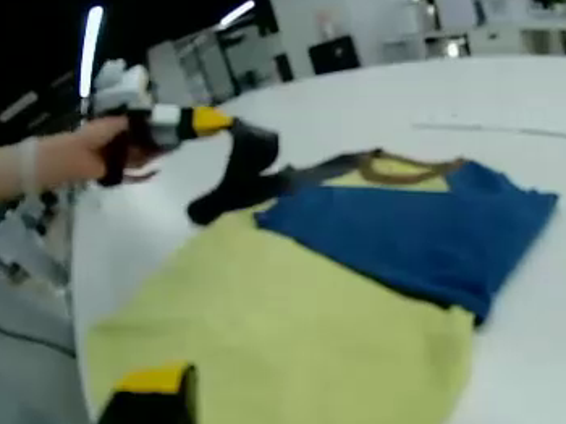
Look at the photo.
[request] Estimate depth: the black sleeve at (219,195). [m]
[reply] 0.512 m
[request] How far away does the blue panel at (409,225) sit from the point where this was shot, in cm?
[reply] 27.4 cm
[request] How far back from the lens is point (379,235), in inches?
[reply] 11.0 in
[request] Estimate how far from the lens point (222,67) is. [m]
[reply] 5.941 m
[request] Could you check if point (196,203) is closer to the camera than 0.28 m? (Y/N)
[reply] N
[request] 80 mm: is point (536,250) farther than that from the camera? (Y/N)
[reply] Y
